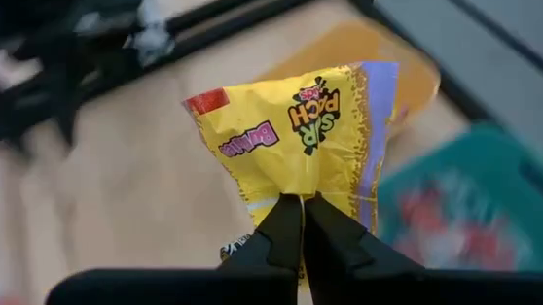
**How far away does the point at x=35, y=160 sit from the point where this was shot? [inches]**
16.2

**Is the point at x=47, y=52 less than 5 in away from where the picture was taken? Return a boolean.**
false

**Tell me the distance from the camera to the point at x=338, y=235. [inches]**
2.8

